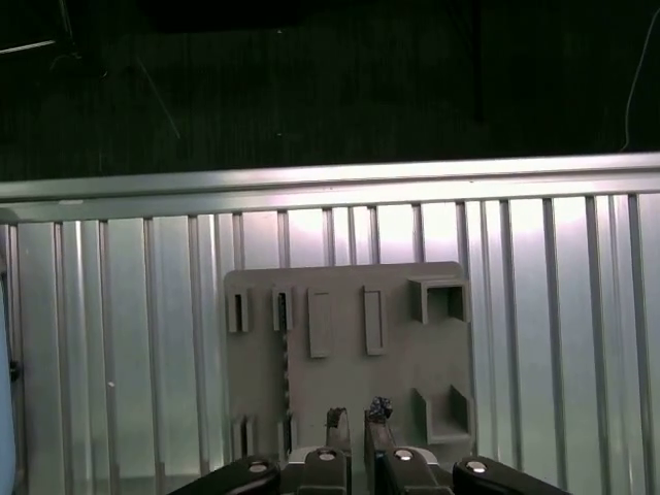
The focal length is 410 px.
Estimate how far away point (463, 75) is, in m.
1.180
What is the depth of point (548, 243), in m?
0.368
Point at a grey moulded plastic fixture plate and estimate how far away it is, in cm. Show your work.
Position in the image: (322, 339)
Opposite edges: (229, 370), (469, 361)
Apparent size = sqrt((469 - 229)^2 + (370 - 361)^2) = 240 px
True size ≈ 20.9 cm
Depth = focal length * true size / apparent size = 410 * 20.9 / 240 = 35.7 cm
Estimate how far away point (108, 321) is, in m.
0.356
